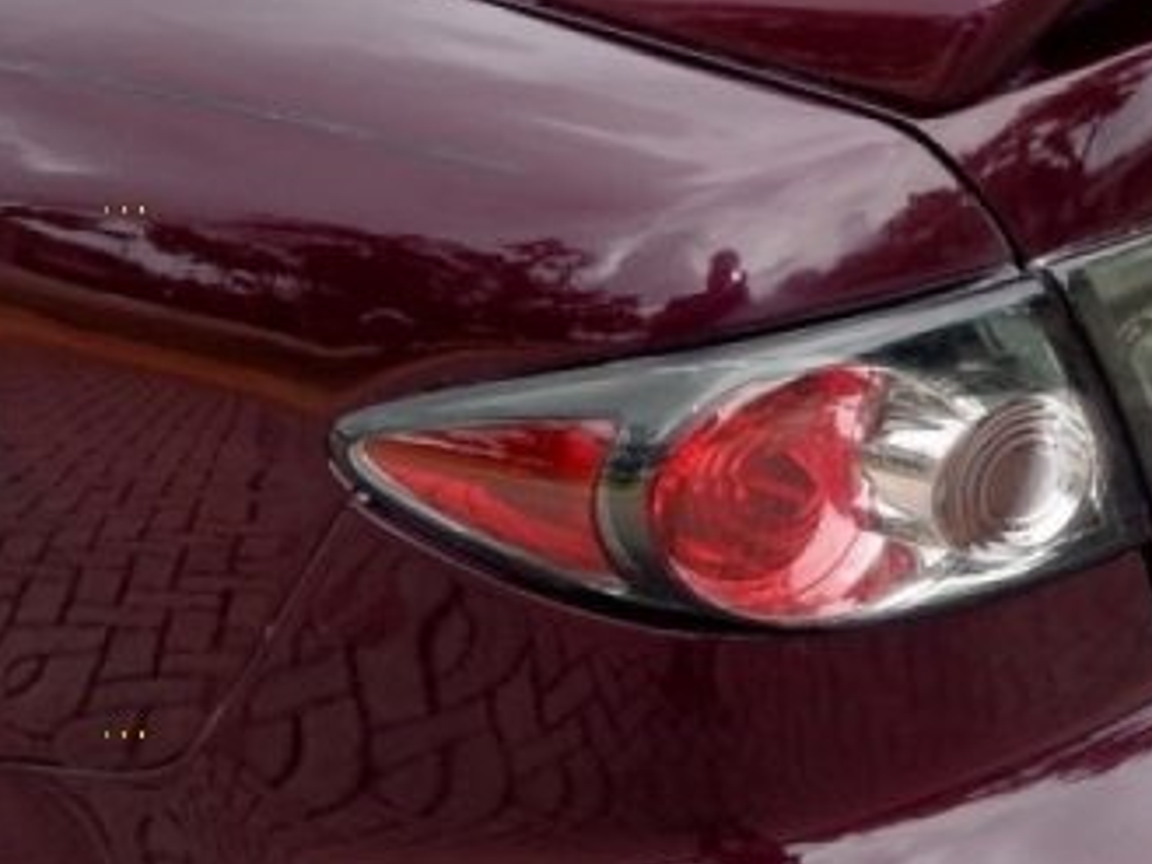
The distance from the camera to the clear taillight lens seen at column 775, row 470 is 168 centimetres.
